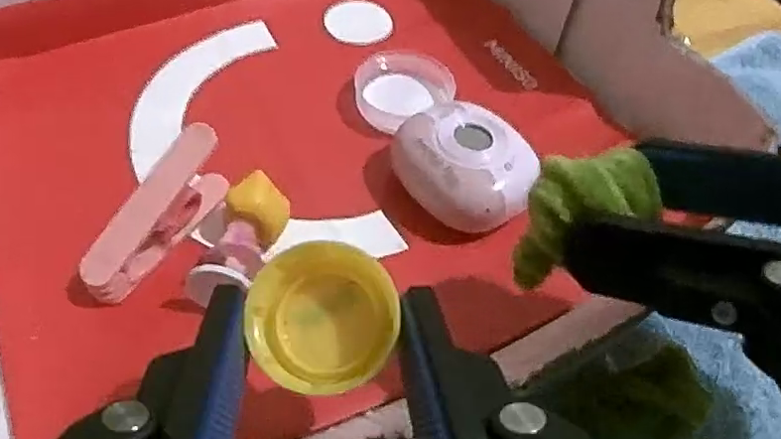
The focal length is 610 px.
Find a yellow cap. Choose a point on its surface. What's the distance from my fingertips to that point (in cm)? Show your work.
Where the fingertips would meet: pixel (322, 308), depth ≈ 13.1 cm
Yellow cap: pixel (324, 305), depth ≈ 11.5 cm
Ahead = object depth - fingertip depth = 11.5 - 13.1 = -1.6 cm
Right of the fingertips ≈ 0.0 cm
Down from the fingertips ≈ -0.5 cm
Distance = sqrt(ahead^2 + right^2 + down^2) = sqrt((-1.6)^2 + 0.0^2 + (-0.5)^2) = 1.7 cm
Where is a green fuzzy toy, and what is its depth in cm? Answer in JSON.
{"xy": [616, 180], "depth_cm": 12.9}
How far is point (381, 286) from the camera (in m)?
0.115
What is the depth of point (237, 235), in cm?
17.8
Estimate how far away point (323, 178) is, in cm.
22.0
